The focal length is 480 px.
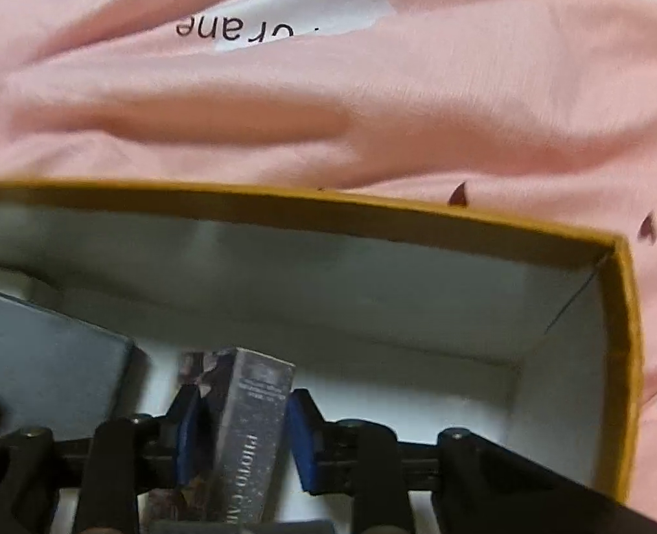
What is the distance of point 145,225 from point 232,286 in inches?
1.74

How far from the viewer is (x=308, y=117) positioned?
0.752 feet

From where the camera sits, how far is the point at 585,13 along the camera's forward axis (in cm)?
23.2

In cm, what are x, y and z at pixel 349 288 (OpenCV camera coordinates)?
(0.7, 0.7, 15.0)

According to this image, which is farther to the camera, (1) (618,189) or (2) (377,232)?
(1) (618,189)

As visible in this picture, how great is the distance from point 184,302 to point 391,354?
92mm

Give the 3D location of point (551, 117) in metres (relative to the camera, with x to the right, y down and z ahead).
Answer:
(0.111, -0.072, 0.212)

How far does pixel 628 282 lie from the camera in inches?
3.44

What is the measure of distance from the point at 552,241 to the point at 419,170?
0.139 meters

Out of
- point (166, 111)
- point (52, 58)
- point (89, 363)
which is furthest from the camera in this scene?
point (52, 58)

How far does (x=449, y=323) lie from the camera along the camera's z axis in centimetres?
15.8

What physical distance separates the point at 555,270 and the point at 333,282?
6.8cm

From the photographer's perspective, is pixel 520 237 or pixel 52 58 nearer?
pixel 520 237

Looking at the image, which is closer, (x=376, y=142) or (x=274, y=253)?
(x=274, y=253)

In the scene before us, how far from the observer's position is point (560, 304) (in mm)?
122

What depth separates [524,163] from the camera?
0.218m

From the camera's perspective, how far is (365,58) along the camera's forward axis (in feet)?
0.751

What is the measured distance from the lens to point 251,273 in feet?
0.516

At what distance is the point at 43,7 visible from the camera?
1.059ft

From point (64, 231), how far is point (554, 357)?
16.9cm

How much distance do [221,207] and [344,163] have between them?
0.127m

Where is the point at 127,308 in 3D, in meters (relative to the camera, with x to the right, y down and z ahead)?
(-0.095, 0.020, 0.217)

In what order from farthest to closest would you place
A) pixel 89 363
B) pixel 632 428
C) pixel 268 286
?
pixel 89 363 > pixel 268 286 > pixel 632 428
